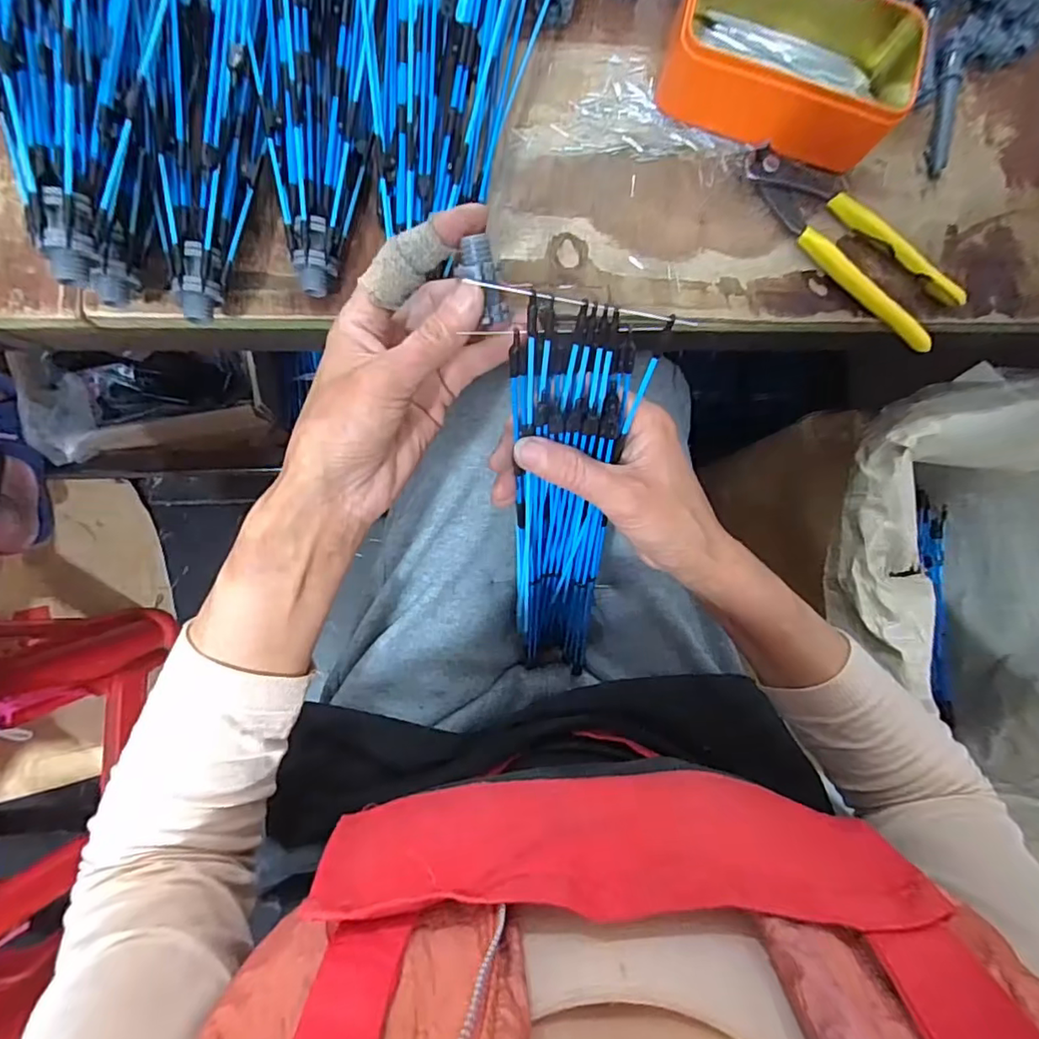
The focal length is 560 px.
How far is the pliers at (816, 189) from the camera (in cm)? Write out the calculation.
Opposite edges: (744, 172), (932, 338)
Physical span parallel to the image plane ≈ 15.9 cm
Apparent span = √((932 - 744)² + (338 - 172)²) = 251 px
Distance from the camera = focal length × physical span / apparent span = 560 × 15.9 / 251 = 35.5 cm
